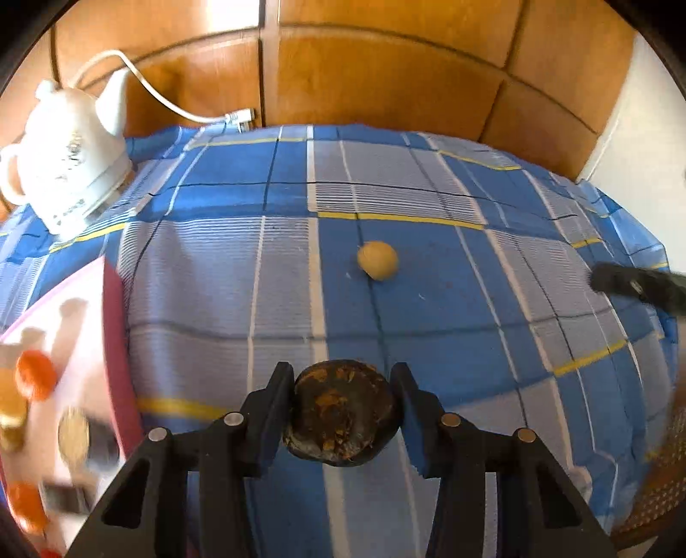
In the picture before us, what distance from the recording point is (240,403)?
12.4cm

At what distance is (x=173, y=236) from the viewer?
0.177 meters

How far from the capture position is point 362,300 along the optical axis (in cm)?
17.0

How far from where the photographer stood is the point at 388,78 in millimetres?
283

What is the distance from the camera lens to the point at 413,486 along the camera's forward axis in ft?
0.356

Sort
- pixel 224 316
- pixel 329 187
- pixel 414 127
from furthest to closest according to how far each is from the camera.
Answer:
1. pixel 414 127
2. pixel 329 187
3. pixel 224 316

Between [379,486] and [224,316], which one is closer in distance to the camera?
[379,486]

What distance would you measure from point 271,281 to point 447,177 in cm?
24.2

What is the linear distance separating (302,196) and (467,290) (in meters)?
0.159

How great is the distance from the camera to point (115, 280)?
134mm

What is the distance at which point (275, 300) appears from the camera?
0.162 metres

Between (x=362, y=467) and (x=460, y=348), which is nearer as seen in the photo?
(x=362, y=467)

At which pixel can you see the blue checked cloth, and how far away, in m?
[428, 301], 0.176 m

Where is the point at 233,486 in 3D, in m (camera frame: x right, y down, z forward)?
(-0.026, 0.045, 0.048)

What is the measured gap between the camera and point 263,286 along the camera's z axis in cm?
16.7

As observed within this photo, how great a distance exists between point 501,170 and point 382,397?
0.402 meters

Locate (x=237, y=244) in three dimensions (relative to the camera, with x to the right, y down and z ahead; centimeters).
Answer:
(-7.7, -4.0, 18.2)

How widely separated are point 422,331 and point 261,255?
12.2 centimetres
